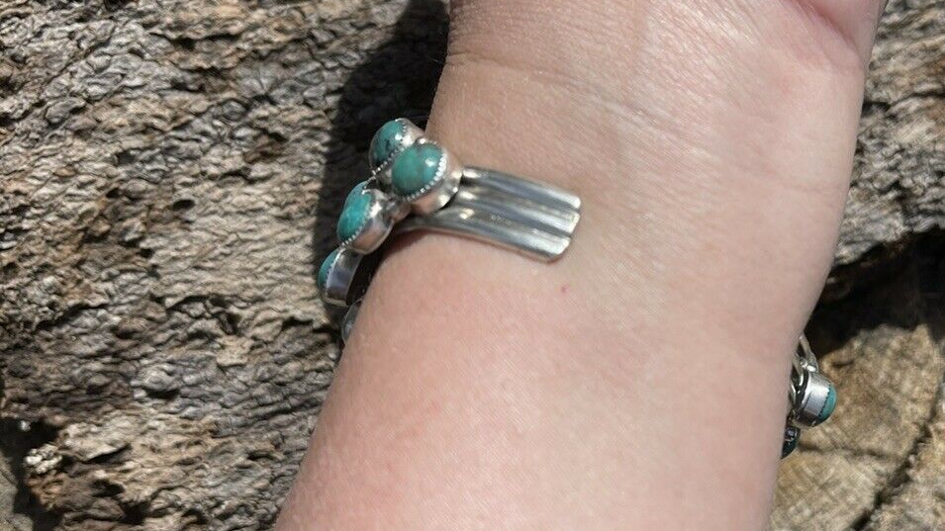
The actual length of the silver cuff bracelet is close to 7 cm.
